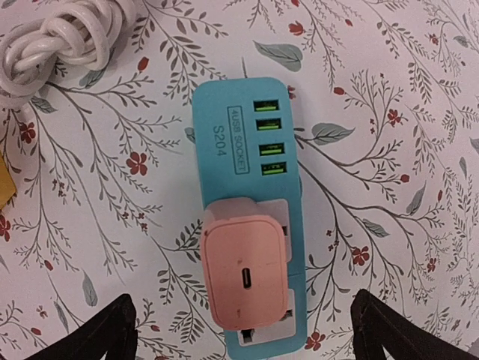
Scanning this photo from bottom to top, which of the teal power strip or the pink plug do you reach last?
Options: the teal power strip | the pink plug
the teal power strip
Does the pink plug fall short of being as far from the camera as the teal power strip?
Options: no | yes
yes
